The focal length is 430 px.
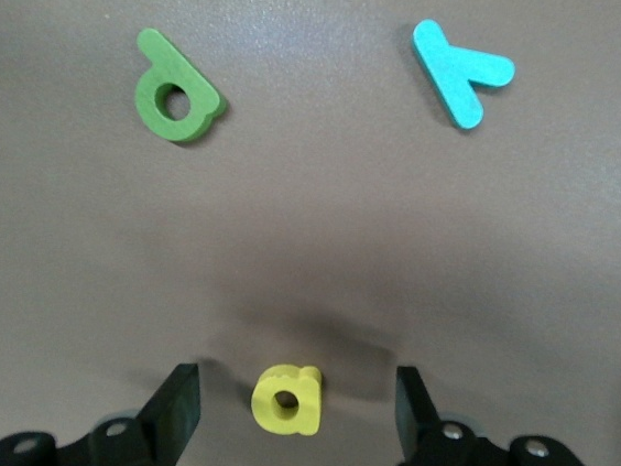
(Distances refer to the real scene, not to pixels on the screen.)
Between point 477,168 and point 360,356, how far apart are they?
7.9cm

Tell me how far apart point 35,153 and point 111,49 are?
0.046 metres

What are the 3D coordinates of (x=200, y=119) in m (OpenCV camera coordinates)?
(-0.035, -0.036, 0.137)

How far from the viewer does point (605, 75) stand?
131 millimetres

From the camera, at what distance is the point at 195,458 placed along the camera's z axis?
0.171 m

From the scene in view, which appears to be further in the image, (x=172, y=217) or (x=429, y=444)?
(x=172, y=217)

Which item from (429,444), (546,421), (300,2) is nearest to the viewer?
(429,444)

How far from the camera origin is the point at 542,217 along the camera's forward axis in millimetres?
142

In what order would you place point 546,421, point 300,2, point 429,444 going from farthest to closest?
point 546,421 → point 300,2 → point 429,444

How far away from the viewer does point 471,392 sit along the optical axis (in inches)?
6.17

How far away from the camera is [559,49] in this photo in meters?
0.131

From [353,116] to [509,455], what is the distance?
10.7 centimetres

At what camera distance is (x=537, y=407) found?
0.156 meters

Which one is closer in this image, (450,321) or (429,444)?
(429,444)

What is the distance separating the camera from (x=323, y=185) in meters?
0.145

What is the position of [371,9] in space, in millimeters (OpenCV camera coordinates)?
(19, -71, 133)

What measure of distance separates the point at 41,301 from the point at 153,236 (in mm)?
52

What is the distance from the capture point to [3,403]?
173 millimetres

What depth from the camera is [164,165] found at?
14.8 centimetres

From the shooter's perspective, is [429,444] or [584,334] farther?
[584,334]

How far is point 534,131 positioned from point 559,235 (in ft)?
0.121

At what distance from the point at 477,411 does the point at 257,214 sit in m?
0.110

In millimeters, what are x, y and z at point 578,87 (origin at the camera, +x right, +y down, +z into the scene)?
(87, -47, 133)
